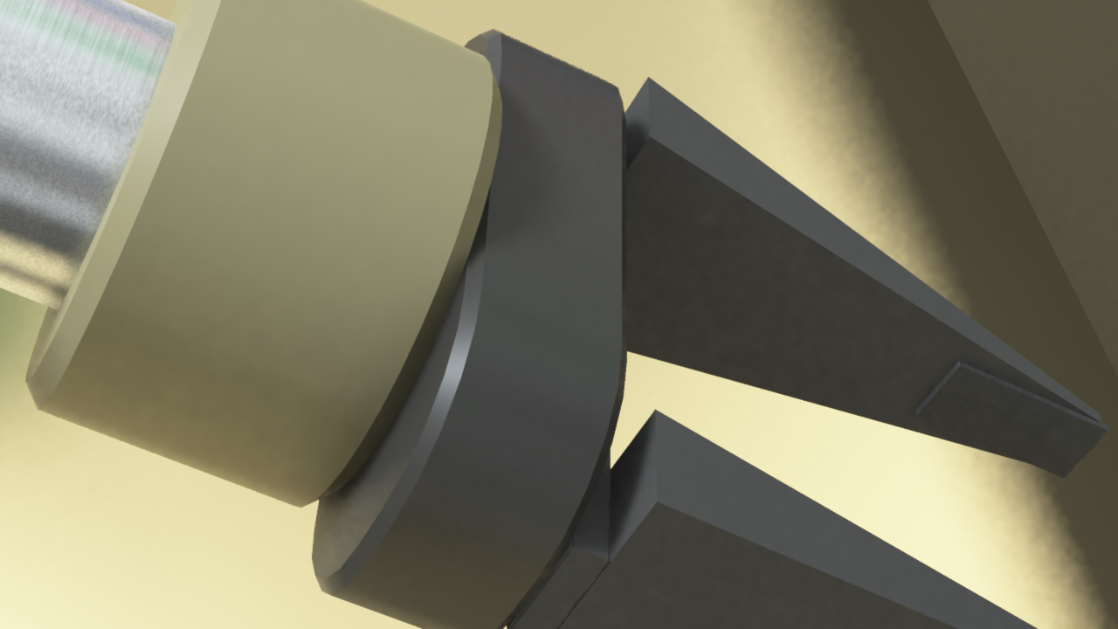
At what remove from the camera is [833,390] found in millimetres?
357

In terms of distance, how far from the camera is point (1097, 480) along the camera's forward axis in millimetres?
478

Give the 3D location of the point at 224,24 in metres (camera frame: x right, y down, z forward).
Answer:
(-0.044, -0.038, 0.265)

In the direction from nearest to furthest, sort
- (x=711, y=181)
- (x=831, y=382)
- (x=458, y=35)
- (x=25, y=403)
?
(x=711, y=181)
(x=831, y=382)
(x=25, y=403)
(x=458, y=35)

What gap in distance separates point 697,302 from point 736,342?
11mm

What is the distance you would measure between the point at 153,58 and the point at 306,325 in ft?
0.144

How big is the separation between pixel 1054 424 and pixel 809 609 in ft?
0.327

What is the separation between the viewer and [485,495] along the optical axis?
0.259m

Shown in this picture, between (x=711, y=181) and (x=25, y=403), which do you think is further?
(x=25, y=403)

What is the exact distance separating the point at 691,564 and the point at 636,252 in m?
0.083

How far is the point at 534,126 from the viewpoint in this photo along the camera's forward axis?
300 mm

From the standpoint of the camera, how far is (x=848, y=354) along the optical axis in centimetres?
35.1

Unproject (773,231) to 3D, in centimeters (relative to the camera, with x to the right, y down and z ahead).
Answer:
(3.6, -1.4, 33.5)

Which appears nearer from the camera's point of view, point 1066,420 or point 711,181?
point 711,181

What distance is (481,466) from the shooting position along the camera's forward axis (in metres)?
0.258

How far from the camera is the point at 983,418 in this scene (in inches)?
14.11

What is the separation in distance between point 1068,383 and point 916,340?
0.161 metres

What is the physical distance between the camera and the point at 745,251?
1.108 feet

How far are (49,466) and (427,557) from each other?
0.791 ft

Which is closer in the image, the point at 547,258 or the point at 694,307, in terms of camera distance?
the point at 547,258

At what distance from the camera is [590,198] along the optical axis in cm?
29.3

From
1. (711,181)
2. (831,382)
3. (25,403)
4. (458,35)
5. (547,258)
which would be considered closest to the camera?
(547,258)

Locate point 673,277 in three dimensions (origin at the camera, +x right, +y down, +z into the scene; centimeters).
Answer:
(1.9, -0.6, 34.2)
